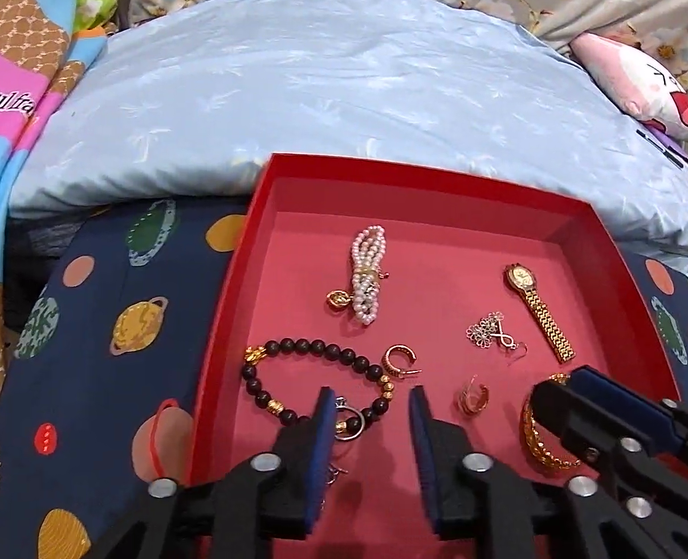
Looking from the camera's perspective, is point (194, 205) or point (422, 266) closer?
point (422, 266)

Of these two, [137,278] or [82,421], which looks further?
[137,278]

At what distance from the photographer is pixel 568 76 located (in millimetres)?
630

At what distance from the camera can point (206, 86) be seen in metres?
0.300

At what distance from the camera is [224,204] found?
0.251 metres

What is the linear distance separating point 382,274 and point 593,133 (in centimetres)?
43.1

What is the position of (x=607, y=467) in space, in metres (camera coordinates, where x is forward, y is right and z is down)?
(0.069, 0.076, 0.054)

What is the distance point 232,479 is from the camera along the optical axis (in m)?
0.069

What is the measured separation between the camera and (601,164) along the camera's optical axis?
311mm

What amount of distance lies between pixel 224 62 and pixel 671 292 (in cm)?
56.9

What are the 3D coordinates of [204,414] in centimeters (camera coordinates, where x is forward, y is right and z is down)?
(11.3, -5.1, 4.8)

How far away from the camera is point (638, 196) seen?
0.284 m

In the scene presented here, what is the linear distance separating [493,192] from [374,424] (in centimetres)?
17.2

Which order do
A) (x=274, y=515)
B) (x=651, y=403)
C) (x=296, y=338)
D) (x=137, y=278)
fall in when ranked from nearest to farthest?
(x=274, y=515), (x=651, y=403), (x=296, y=338), (x=137, y=278)

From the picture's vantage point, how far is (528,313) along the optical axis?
0.684ft

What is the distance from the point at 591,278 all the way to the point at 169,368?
287 mm

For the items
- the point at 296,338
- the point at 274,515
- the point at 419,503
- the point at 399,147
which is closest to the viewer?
the point at 274,515

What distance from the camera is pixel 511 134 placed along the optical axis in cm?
30.1

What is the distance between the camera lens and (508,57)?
575 millimetres

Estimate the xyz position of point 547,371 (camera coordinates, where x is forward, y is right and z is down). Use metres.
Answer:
(0.182, 0.123, 0.055)

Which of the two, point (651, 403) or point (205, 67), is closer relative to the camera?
point (651, 403)

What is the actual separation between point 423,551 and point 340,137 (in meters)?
0.267

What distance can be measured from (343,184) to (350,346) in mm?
107
